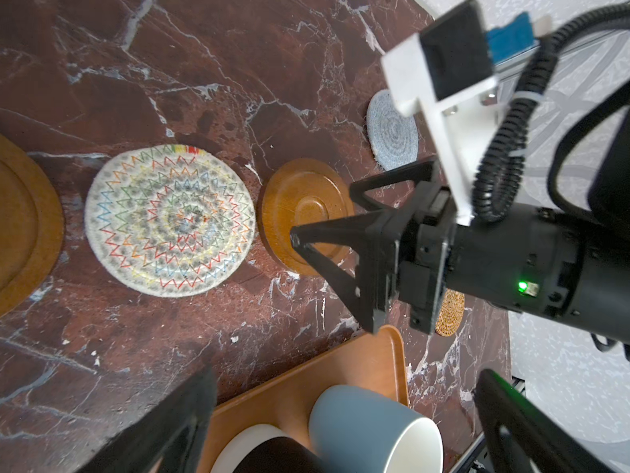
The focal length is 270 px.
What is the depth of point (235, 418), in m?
0.221
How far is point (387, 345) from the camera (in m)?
0.346
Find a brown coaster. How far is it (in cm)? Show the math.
Pixel: (306, 192)
Endpoints: (276, 257), (329, 166)
Size in the image = √((329 − 276)² + (257 − 166)²) = 105 px
Actual size ≈ 10.4 cm
Distance = focal length × actual size ÷ size in the image = 270 × 10.4 ÷ 105 = 26.7 cm
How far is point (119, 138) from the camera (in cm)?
18.2
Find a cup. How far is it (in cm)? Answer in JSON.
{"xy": [368, 433], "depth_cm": 21.0}
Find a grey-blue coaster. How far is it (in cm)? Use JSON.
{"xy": [392, 130], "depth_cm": 36.5}
